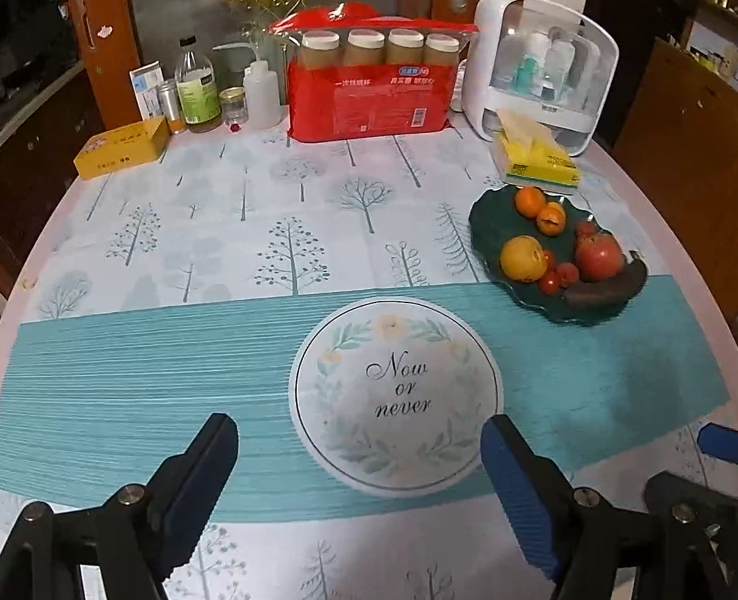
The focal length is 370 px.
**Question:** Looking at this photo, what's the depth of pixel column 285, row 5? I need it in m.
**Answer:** about 0.546 m

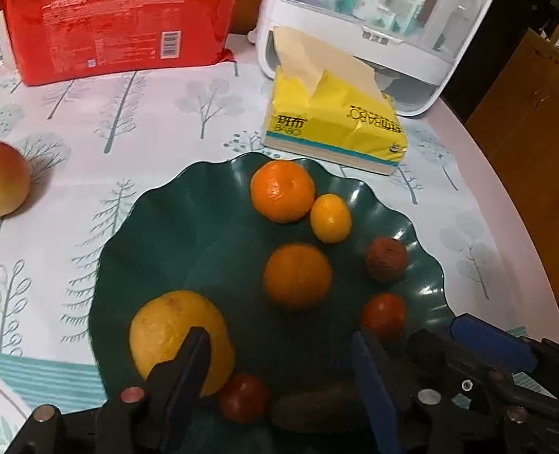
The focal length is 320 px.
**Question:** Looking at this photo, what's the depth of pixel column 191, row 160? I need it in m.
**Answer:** about 0.266 m

